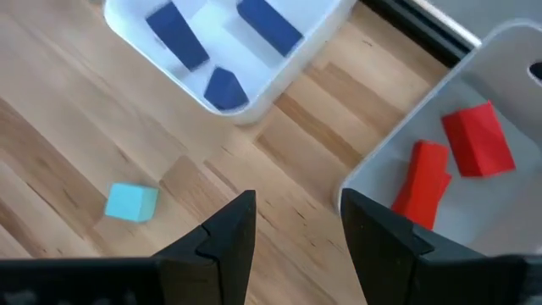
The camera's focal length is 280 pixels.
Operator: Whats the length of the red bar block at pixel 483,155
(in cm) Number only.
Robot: 5.9
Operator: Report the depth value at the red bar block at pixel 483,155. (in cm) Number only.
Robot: 23.1
